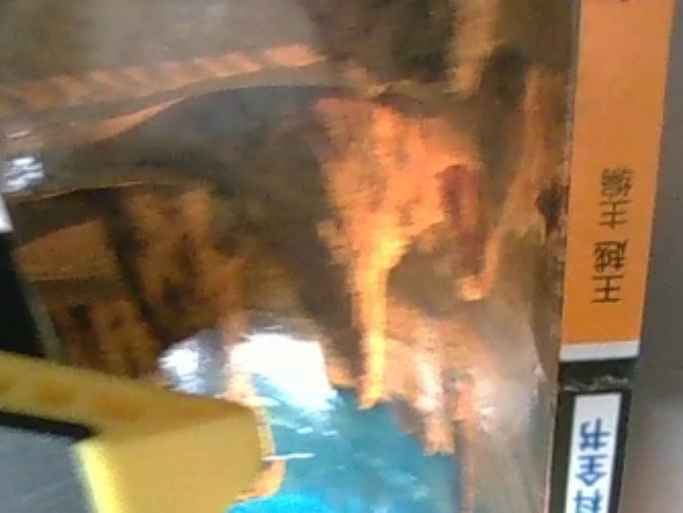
Query: Report the depth value at the spot at pixel (639, 434).
Result: 127 mm
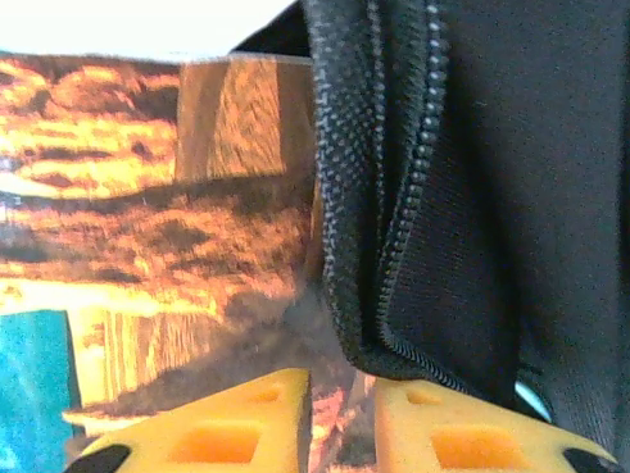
Query: Report the depth value at the spot at pixel (307, 381).
Result: 87 mm
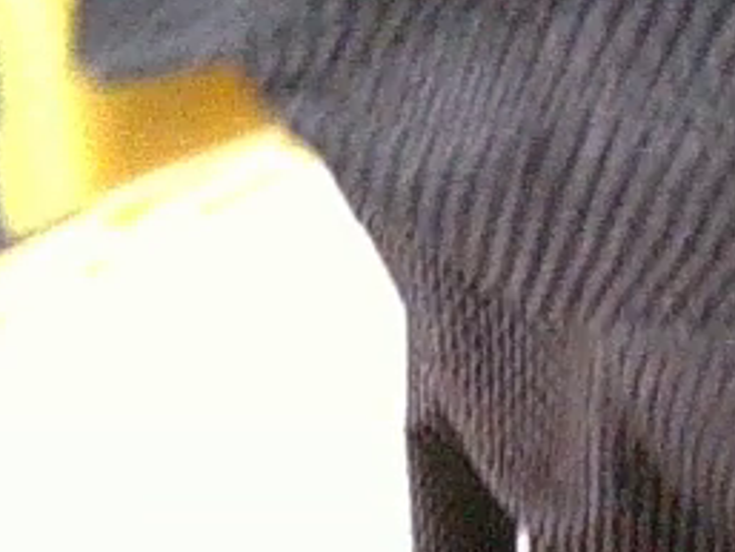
Query: Report the depth value at the spot at pixel (676, 421).
Result: 61 mm
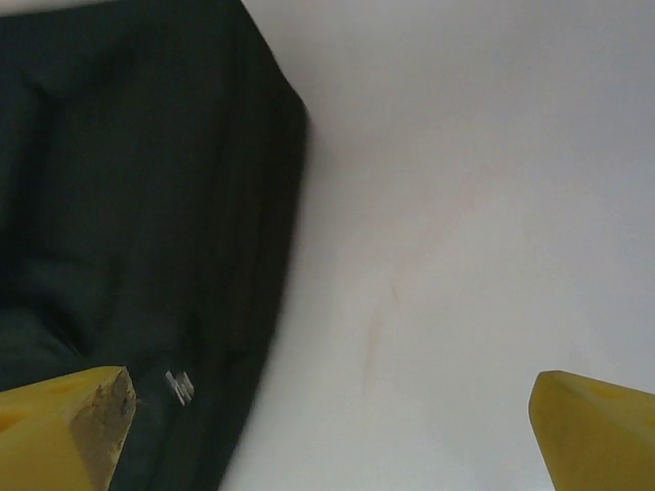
Query: Report the depth value at the spot at pixel (443, 340).
Result: 267 mm
